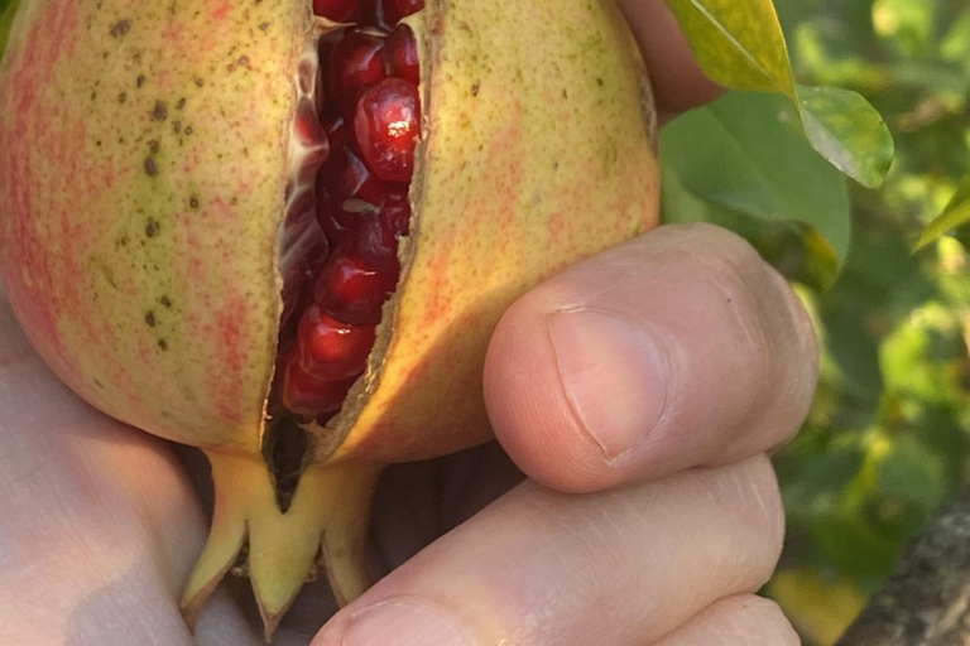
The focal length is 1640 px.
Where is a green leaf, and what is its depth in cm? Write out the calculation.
Position in the image: (759, 168)
Edge pixels: (678, 117), (848, 223)
Apparent size = sqrt((848 - 678)^2 + (223 - 117)^2) = 200 px
Physical size: about 2.2 cm
Depth = focal length * physical size / apparent size = 1640 * 2.2 / 200 = 18.0 cm
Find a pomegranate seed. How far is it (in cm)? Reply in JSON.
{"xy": [389, 129], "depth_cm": 13.1}
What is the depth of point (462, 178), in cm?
12.8
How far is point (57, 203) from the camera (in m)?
0.133
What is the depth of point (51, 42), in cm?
13.4
